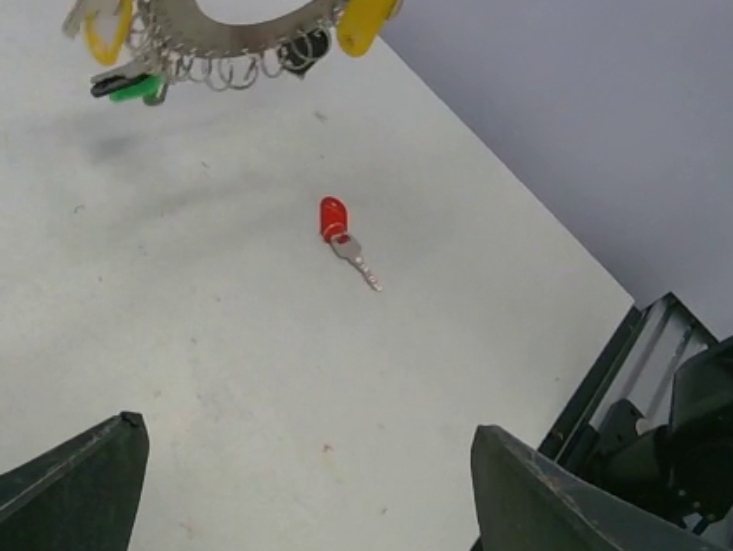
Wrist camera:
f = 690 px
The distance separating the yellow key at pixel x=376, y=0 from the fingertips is 24.4 centimeters.
